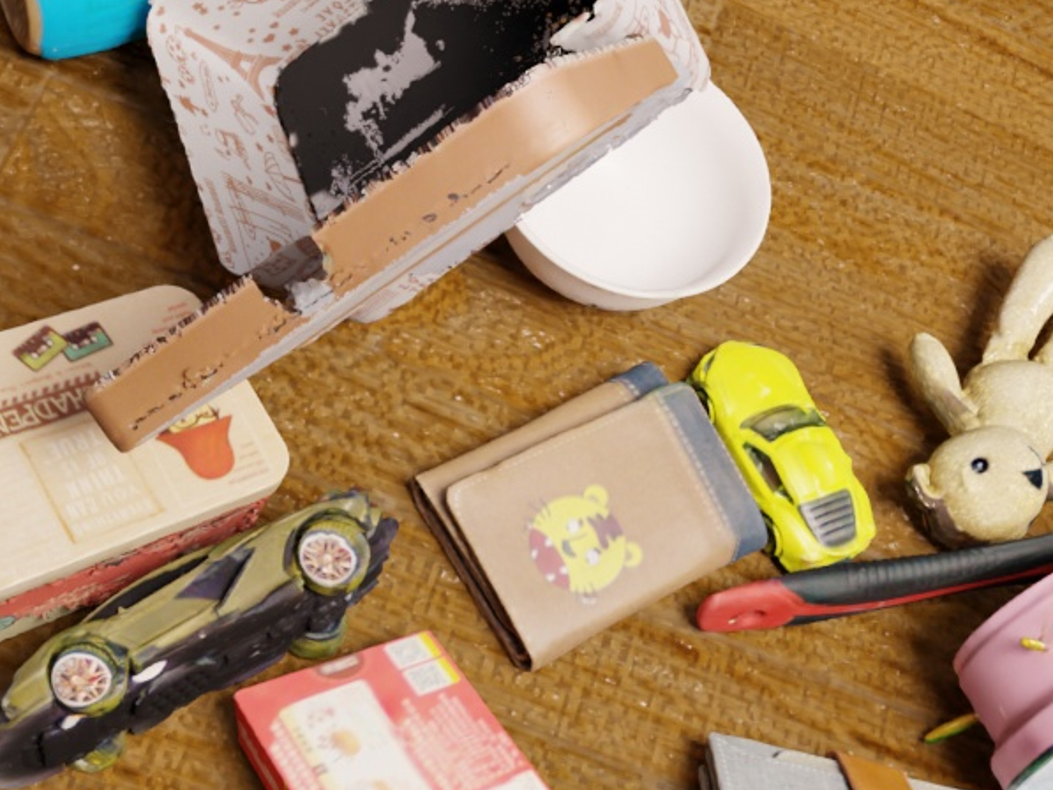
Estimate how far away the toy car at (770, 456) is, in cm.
66.1
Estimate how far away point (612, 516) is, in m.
0.61
